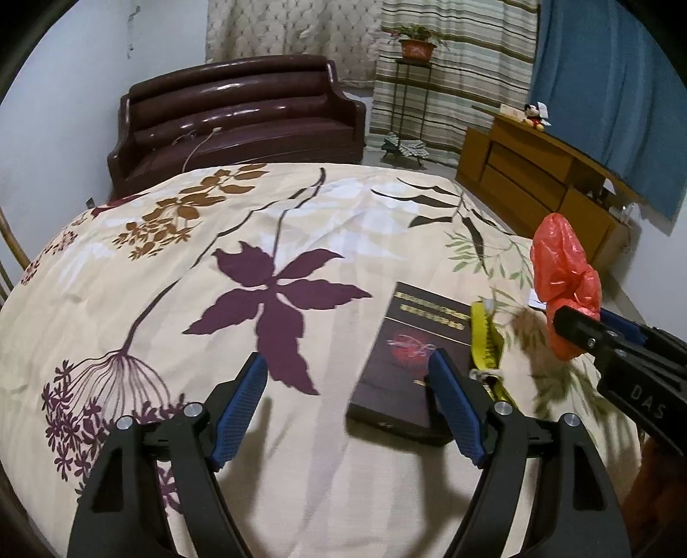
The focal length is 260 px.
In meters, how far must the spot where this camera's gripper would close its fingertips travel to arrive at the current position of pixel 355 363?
0.020

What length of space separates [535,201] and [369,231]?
1.520 meters

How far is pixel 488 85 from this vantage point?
4.840 ft

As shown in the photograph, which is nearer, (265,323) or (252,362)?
(252,362)

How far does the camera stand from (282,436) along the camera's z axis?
0.115 meters

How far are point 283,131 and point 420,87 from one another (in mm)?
1206

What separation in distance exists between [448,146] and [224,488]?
255.8 cm

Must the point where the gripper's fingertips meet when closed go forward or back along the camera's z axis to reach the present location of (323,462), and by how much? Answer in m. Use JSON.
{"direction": "back", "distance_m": 0.022}

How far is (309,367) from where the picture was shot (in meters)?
0.144

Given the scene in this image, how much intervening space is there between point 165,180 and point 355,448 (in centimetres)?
177.2

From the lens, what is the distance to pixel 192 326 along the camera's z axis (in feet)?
0.508

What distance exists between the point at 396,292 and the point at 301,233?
0.110 meters

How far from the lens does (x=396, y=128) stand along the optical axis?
1989 mm

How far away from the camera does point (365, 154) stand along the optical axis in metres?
2.181

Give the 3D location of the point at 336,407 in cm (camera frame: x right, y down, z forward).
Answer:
(-0.6, 6.3, 12.9)

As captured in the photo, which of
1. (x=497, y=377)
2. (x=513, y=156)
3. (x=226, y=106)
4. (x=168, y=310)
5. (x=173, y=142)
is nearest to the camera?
(x=497, y=377)

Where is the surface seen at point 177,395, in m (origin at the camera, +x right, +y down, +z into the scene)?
(-0.098, 0.062, 0.120)

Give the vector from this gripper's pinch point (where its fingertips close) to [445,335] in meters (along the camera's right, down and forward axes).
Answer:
(0.055, -0.009, 0.010)

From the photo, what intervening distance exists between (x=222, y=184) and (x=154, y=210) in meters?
0.118

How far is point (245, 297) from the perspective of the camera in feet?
0.578

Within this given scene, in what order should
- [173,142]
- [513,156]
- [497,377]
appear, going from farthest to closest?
1. [173,142]
2. [513,156]
3. [497,377]

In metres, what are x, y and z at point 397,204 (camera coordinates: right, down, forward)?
(0.062, -0.106, 0.314)

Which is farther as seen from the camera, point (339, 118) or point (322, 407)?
point (339, 118)

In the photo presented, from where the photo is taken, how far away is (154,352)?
136mm

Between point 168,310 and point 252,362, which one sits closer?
point 252,362

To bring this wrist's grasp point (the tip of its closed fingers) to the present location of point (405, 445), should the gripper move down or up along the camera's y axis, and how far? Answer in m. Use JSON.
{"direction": "down", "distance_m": 0.046}

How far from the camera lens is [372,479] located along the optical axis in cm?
10.3
